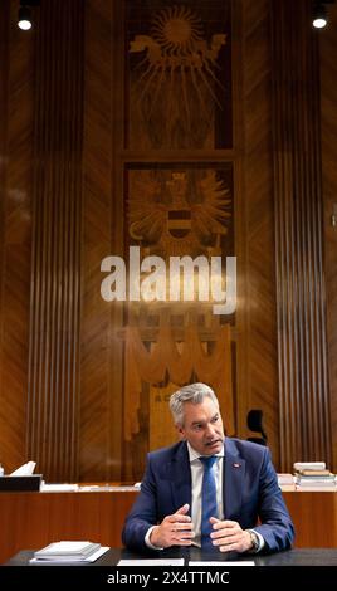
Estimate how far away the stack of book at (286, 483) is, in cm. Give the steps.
Edge pixels: (286, 473), (286, 491)
Real span ≈ 13.0 cm
Span in pixels = 491 − 473 = 18 px
Focal length ≈ 720 px
Distance = focal length × real span / span in pixels = 720 × 13.0 / 18 = 520.0 cm
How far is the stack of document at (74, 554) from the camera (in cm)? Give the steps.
Edge pixels: (34, 552), (108, 551)
Real span ≈ 23.4 cm
Span in pixels = √((108 − 34)² + (552 − 551)²) = 74 px
Distance = focal length × real span / span in pixels = 720 × 23.4 / 74 = 227.7 cm
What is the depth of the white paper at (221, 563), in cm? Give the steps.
Edge pixels: (188, 563), (255, 563)
Real span ≈ 20.5 cm
Span in pixels = 255 − 188 = 67 px
Distance = focal length × real span / span in pixels = 720 × 20.5 / 67 = 220.3 cm
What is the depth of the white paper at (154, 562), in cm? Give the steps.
Edge pixels: (118, 562), (184, 562)
Real span ≈ 20.8 cm
Span in pixels = 184 − 118 = 66 px
Distance = focal length × real span / span in pixels = 720 × 20.8 / 66 = 226.9 cm
